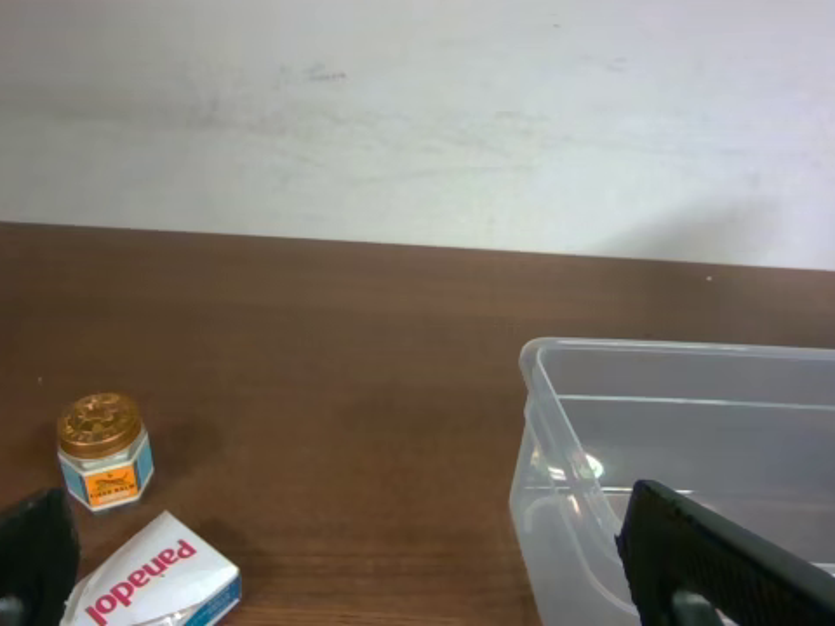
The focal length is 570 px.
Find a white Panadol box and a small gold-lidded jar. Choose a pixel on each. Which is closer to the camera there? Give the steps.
White Panadol box: at (152, 576), depth ≈ 22.8 cm
Small gold-lidded jar: at (105, 454), depth ≈ 27.2 cm
Comparison: 22.8 < 27.2
Answer: white Panadol box
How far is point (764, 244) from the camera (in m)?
0.631
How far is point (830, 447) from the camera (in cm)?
30.4
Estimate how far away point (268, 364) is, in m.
0.418
